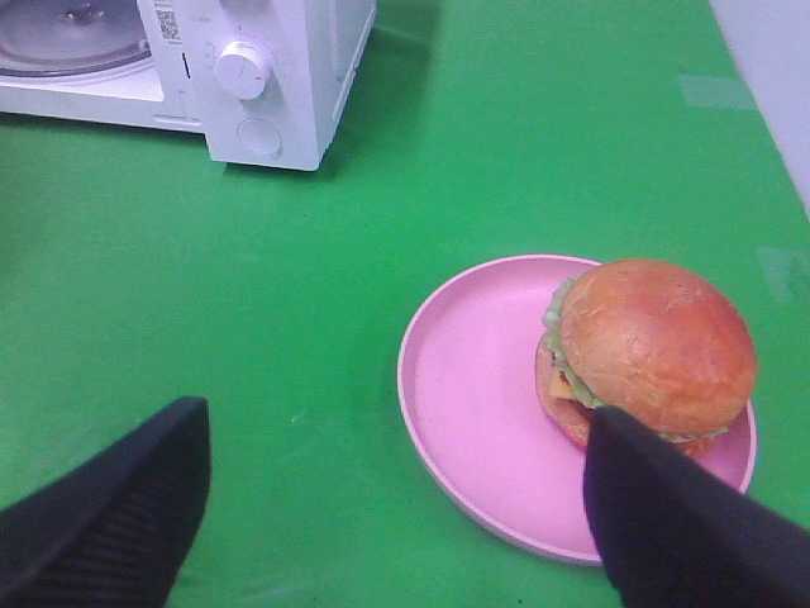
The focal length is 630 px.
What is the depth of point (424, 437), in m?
0.37
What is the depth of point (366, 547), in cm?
34.5
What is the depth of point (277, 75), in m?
0.46
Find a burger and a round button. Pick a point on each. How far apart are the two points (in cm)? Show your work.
Burger: at (642, 338), depth ~ 31.1 cm
Round button: at (257, 133), depth ~ 49.5 cm
Difference across the image ~ 27.2 cm
Depth difference = 49.5 - 31.1 = 18.4 cm
Total distance = sqrt(difference across the image**2 + depth difference**2) = sqrt(27.2**2 + 18.4**2) = 32.8 cm
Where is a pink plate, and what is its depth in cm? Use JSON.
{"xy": [482, 433], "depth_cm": 38.1}
